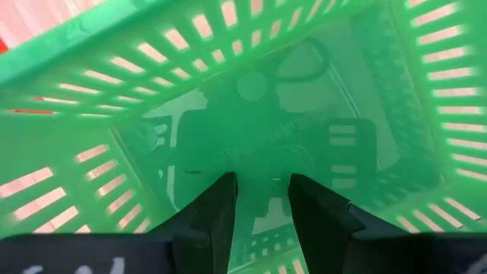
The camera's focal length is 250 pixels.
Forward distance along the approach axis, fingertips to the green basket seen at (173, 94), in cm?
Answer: Estimated 1.0 centimetres.
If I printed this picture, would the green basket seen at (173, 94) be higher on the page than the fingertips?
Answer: Yes.
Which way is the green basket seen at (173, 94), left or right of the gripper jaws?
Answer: Hmm, left.
